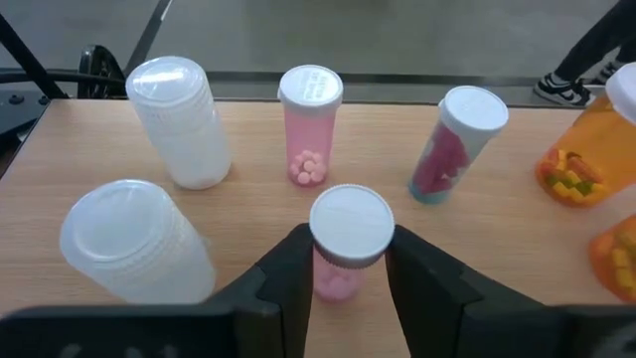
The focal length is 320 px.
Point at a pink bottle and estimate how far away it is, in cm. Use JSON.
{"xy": [310, 89], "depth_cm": 13.0}
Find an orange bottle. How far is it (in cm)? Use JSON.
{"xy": [586, 168], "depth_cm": 16.2}
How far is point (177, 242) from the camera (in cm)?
10.3
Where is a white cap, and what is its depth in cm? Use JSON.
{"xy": [352, 224], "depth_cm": 9.4}
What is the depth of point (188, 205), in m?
0.17
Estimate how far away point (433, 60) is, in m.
1.71
